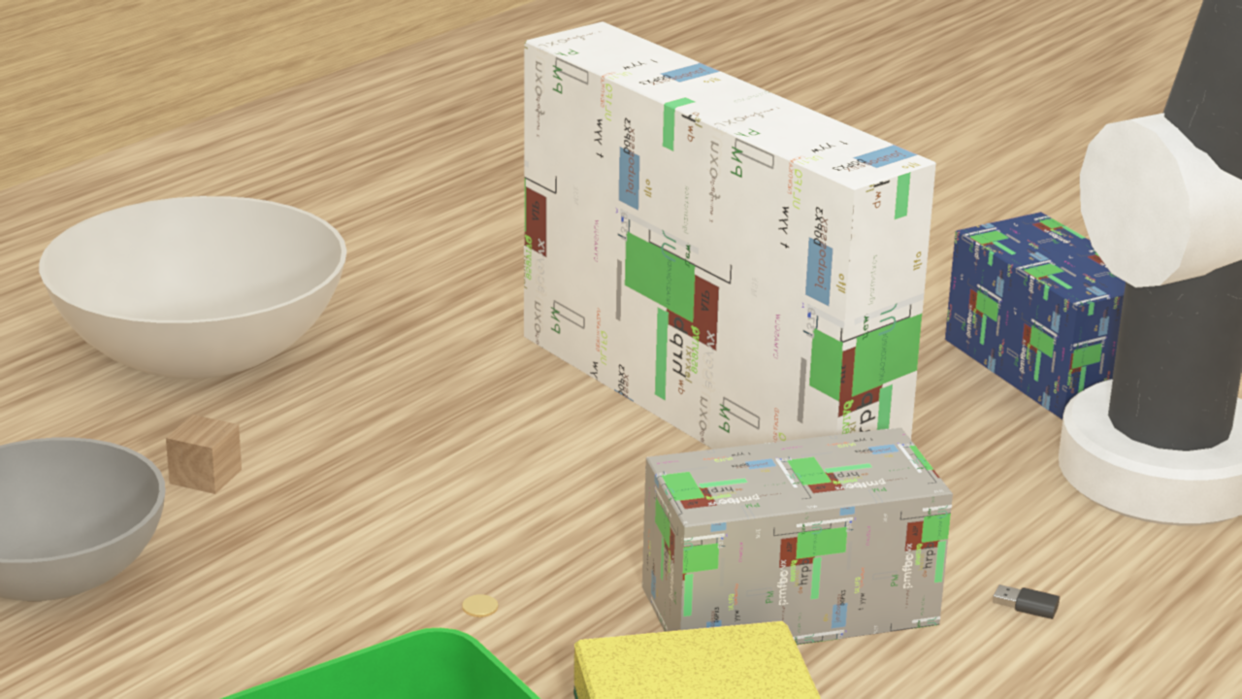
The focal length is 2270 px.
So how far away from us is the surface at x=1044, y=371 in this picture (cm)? 134.3 centimeters
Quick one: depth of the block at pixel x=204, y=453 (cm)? 123.3 centimeters
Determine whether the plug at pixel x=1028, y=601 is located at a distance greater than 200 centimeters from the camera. no
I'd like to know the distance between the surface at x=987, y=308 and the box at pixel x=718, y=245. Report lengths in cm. 22.2 centimeters
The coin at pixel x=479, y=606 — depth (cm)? 114.6 centimeters
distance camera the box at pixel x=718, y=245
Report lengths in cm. 124.2 centimeters
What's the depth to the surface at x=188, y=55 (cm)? 388.9 centimeters
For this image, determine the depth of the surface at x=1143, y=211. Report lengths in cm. 117.7 centimeters
